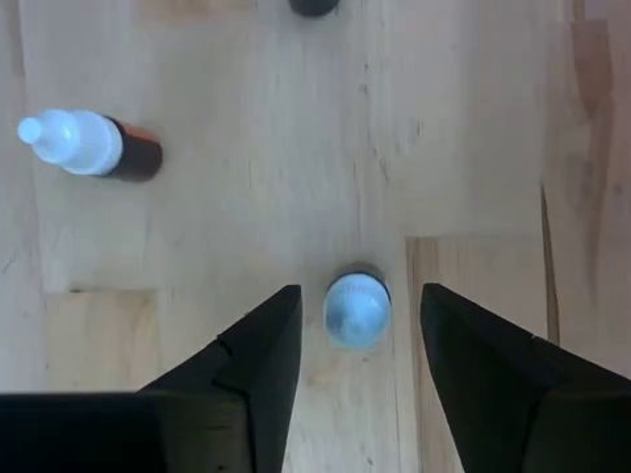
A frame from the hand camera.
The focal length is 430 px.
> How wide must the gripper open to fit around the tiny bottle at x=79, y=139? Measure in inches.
0.7in.
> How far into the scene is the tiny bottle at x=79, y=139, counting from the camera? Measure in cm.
11.3cm.
